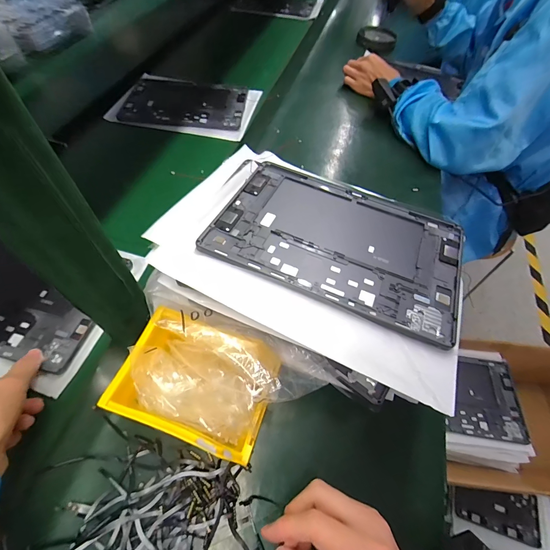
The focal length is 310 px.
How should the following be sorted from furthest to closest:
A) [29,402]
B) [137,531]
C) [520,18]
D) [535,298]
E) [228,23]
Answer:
1. [535,298]
2. [228,23]
3. [520,18]
4. [29,402]
5. [137,531]

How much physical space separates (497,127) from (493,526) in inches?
33.15

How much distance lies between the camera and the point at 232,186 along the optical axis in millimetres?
366

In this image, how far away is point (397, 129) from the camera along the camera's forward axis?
0.638 m

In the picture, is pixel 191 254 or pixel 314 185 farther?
pixel 314 185

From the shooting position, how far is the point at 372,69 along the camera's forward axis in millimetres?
691

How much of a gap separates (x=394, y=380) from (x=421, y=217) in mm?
207

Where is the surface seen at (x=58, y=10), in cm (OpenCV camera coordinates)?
(-56.5, -69.0, 80.4)

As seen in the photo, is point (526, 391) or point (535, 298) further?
point (535, 298)

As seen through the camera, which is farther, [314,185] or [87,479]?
[314,185]

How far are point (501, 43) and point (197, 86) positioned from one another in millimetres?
591

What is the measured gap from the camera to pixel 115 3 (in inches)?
39.04

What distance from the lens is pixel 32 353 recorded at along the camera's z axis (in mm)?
342

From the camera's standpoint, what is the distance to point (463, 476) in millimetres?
579

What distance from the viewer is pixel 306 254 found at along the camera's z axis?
1.047ft

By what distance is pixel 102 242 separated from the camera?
9.61 inches

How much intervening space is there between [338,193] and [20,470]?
1.448ft

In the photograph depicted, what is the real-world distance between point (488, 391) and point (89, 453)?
0.740 metres

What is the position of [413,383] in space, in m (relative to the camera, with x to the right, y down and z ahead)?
(0.111, 0.087, 0.246)

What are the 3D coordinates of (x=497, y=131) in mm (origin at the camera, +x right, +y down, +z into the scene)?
(362, -234, 501)

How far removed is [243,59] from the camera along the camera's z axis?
2.614 feet

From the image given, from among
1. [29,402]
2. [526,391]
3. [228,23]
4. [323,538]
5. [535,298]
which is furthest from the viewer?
[535,298]

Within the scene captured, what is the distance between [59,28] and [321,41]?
676 millimetres
